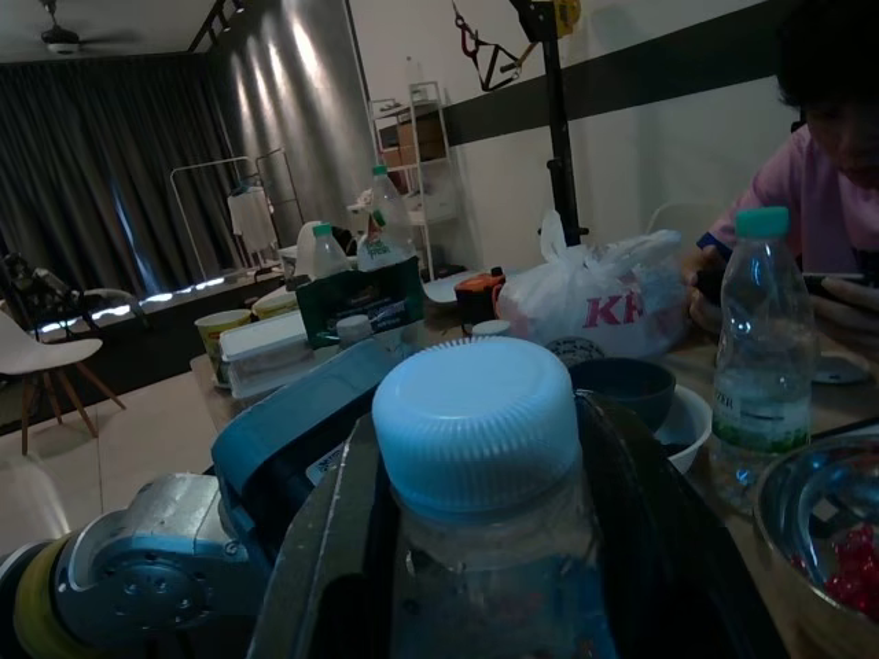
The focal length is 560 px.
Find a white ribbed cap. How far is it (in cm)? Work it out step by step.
Pixel: (474, 418)
Opposite edges: (383, 455), (571, 398)
Apparent span = √((571 − 383)² + (455 − 398)²) = 196 px
Physical span ≈ 2.6 cm
Distance from the camera = focal length × physical span / apparent span = 560 × 2.6 / 196 = 7.4 cm
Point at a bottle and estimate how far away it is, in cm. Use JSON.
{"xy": [767, 353], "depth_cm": 36.3}
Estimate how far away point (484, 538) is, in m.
0.07
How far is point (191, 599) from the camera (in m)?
0.22
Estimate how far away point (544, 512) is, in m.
0.07
